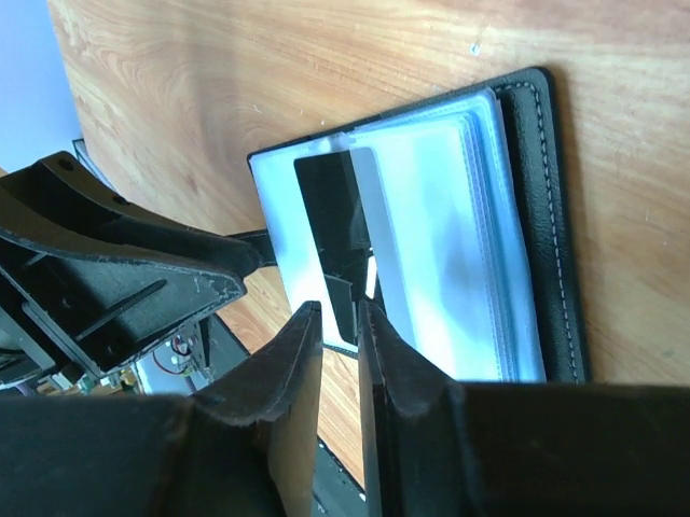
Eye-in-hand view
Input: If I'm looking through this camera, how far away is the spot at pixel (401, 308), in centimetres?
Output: Roughly 17.0 centimetres.
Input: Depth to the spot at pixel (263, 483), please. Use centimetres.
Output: Roughly 5.9 centimetres.
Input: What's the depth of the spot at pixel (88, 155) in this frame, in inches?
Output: Roughly 23.9 inches.
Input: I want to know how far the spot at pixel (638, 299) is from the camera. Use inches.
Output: Roughly 4.4 inches.
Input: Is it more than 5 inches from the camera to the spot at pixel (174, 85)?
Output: Yes.
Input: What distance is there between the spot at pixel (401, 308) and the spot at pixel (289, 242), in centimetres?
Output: Roughly 7.2 centimetres.
